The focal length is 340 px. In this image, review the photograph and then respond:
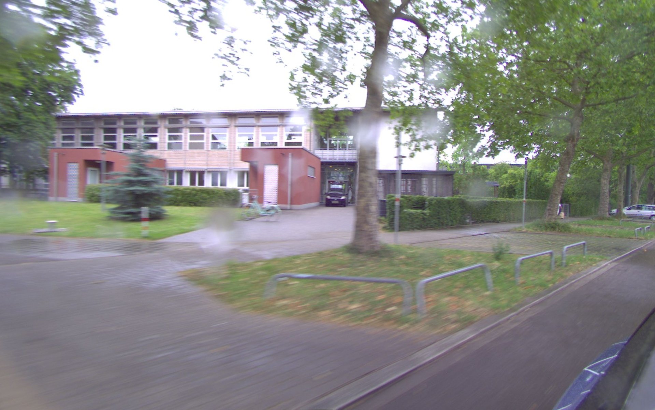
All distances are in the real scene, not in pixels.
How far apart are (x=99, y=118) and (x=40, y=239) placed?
29.4 meters

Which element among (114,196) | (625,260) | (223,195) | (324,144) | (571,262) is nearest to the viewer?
(571,262)

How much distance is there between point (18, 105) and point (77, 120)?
923 centimetres

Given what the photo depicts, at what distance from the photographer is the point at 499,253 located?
912 cm

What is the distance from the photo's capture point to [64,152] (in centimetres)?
2549

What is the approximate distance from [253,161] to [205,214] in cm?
771

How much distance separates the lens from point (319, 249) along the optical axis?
865 cm

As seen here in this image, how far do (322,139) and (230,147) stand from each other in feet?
29.7

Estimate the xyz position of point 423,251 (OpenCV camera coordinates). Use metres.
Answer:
(2.57, 1.25, 8.70)

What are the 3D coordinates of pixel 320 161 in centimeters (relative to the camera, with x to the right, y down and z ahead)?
(-25, -314, 2787)

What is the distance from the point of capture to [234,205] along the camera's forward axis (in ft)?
75.6

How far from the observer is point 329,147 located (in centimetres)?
3247

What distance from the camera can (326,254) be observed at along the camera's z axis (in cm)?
798

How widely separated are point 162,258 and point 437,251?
6.60 meters

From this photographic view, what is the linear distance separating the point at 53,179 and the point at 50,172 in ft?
1.87

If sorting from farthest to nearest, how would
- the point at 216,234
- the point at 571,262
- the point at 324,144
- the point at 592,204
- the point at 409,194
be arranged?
the point at 592,204
the point at 324,144
the point at 409,194
the point at 216,234
the point at 571,262

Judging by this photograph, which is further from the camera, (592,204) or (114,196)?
(592,204)

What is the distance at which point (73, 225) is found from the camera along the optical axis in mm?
12165

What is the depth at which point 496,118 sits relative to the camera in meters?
15.4

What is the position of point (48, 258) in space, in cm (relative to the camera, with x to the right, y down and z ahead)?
(-570, 114, 703)

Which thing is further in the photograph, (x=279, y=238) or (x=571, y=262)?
(x=279, y=238)

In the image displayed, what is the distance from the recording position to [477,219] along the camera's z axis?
19.9 meters

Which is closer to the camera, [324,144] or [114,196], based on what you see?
[114,196]
